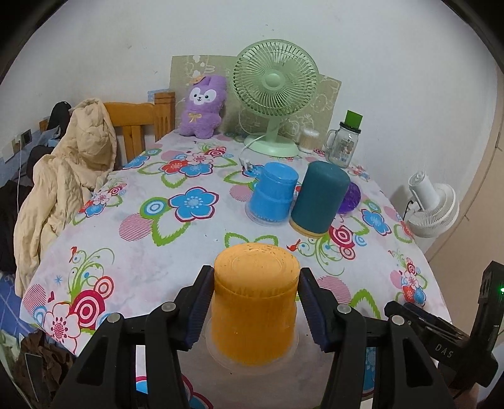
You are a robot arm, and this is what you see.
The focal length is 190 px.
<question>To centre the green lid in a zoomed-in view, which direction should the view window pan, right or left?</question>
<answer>right</answer>
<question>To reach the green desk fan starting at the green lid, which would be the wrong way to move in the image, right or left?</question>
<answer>right</answer>
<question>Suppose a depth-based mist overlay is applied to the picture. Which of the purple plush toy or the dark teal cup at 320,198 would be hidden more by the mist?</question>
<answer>the purple plush toy</answer>
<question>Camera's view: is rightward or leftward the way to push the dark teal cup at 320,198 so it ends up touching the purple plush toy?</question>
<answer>leftward</answer>
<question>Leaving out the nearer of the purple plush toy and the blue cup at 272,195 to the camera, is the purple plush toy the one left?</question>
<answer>yes</answer>
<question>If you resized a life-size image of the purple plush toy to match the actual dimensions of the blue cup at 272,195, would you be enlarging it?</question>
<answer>no</answer>
